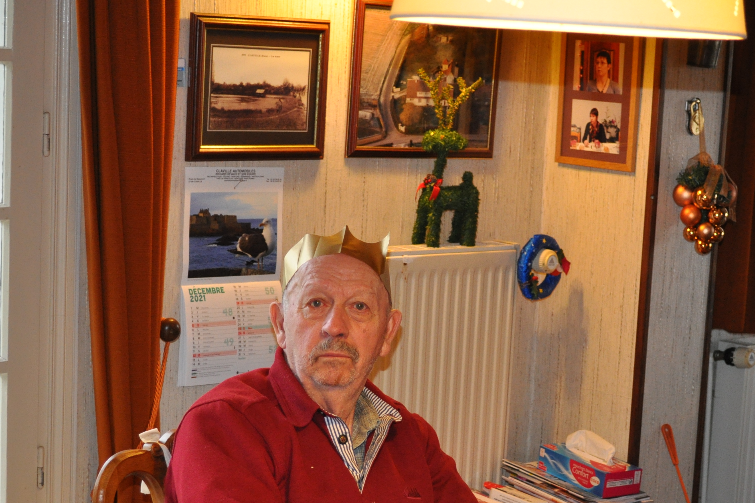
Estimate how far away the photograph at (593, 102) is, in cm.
400.6
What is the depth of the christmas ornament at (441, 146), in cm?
387.7
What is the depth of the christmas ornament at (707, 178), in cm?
399.8
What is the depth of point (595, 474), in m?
3.90
